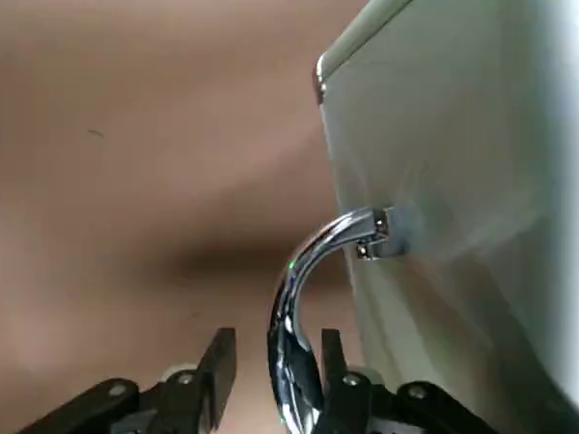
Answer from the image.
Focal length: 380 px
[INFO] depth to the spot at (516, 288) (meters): 0.094
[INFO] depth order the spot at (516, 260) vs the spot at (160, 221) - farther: spot at (160, 221)
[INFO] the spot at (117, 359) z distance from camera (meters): 0.404
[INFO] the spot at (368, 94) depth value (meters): 0.162
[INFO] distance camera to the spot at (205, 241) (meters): 0.366
